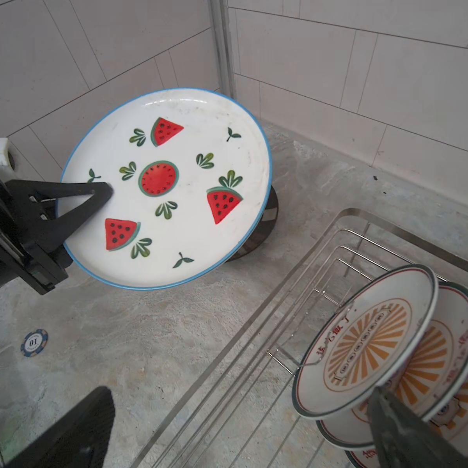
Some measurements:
(1) Q: Based on the wrist camera image, which vertical direction must the end effector shift to point directly at the dish rack at (233, 423)?
Solution: down
(2) Advance the TCP 0.1 metres along its approach direction: would it remain short of the dish rack at (233, 423)?
Solution: yes
